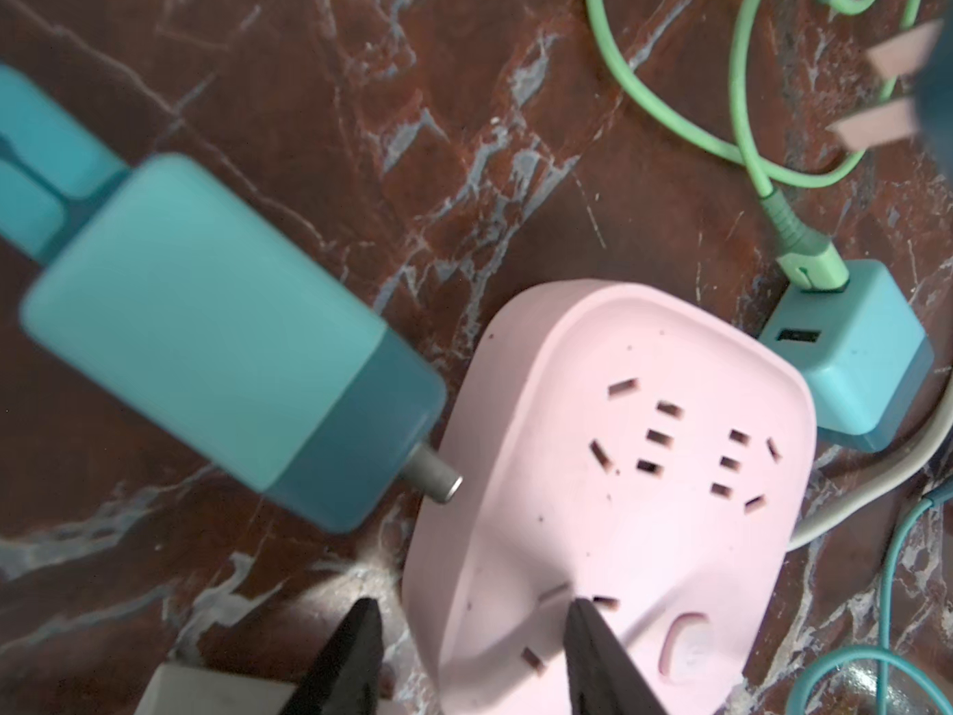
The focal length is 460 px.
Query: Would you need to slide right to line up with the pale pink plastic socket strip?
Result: yep
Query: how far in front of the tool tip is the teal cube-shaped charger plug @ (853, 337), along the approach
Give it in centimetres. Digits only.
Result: 5.9
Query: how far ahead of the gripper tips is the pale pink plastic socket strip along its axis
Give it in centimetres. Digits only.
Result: 1.8
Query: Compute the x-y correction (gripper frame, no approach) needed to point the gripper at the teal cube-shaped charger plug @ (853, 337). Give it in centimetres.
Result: 11.1 right and 3.4 up
